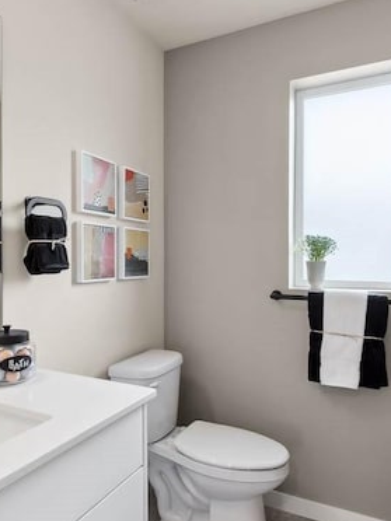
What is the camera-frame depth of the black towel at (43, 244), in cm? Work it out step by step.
Edge pixels: (45, 215), (45, 274)
Physical span parallel to the image plane ≈ 20.2 cm
Span in the image = 274 - 215 = 59 px
Focal length ≈ 430 px
Distance = focal length * physical span / span in the image = 430 * 20.2 / 59 = 147.2 cm
